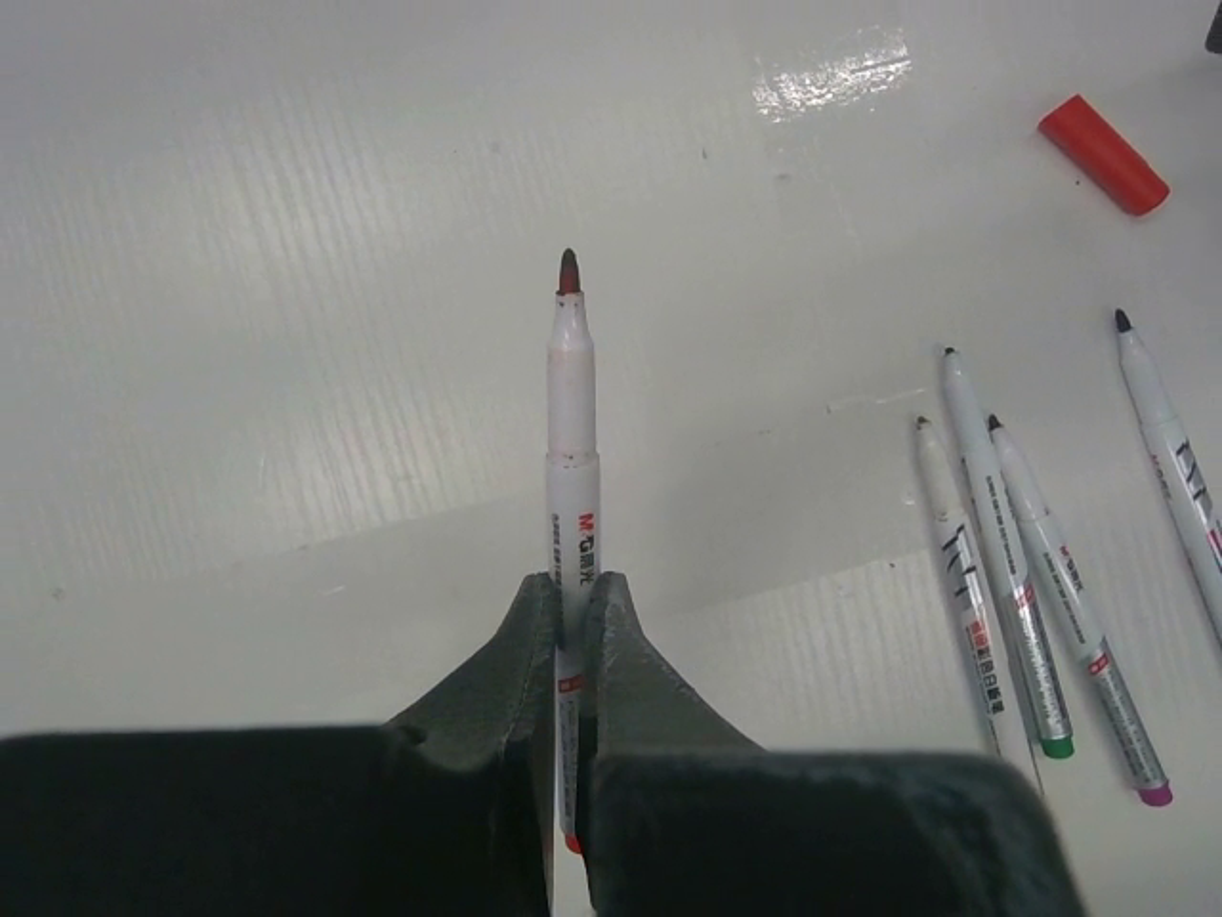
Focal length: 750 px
Q1. As seen in the photo, which lies farther from the camera: the red cap @ (1072, 125) or the thin white red-tipped marker pen @ (575, 486)?
A1. red cap

Q2. Need to know how long the red cap @ (1072, 125) is before moving on. Report lengths in m. Leave out the unit.
A2. 0.041

Q3. Give an estimate of the distance between the thin white red-tipped marker pen @ (575, 486) and the red cap @ (1072, 125). Report lengths in m. Leave out the unit.
A3. 0.189

